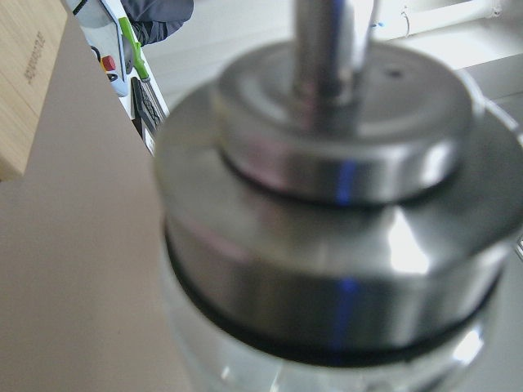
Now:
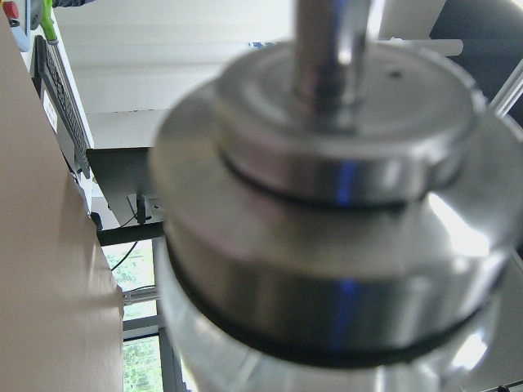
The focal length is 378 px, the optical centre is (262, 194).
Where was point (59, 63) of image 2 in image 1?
[153, 97]
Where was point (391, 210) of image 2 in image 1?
moved
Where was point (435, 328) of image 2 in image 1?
moved
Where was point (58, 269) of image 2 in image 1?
hidden
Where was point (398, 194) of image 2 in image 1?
moved
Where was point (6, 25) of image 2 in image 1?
[107, 82]
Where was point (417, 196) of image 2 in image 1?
moved
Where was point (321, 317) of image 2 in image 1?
moved
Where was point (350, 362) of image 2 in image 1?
moved
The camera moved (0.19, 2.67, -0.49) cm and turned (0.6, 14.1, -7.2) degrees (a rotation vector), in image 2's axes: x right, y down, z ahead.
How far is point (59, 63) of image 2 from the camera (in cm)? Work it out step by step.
Same point in image 1: (153, 97)
Lens distortion: small
Without the rotation = (153, 97) rotated by (-0.6, -14.1, 7.2) degrees = (58, 71)
Shift in y = 71 - 63 = 8 px, too small to triangulate
Depth ~ 106.1 cm
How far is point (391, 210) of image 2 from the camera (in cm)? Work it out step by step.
Same point in image 1: it moved, so can't triangulate
Depth ~ 14.4 cm
